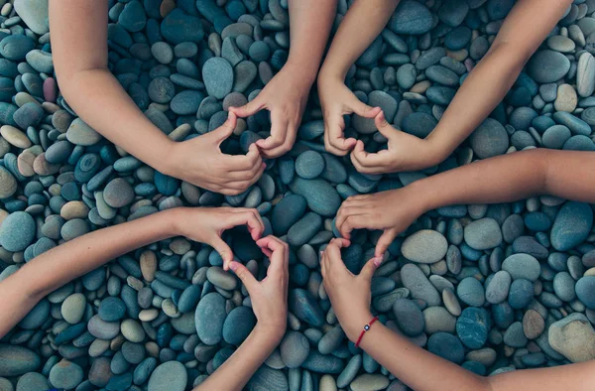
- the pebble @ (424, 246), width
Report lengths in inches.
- 1.6 inches wide.
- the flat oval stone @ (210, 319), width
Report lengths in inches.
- 1.4 inches wide.
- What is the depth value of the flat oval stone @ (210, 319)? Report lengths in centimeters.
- That's 97.7 centimeters.
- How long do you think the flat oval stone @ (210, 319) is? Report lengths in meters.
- 0.064 meters, roughly.
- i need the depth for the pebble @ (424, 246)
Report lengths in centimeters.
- Roughly 100.0 centimeters from the viewpoint.
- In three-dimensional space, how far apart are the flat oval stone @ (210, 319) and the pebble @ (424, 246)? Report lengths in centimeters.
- My estimate is 27.9 centimeters.
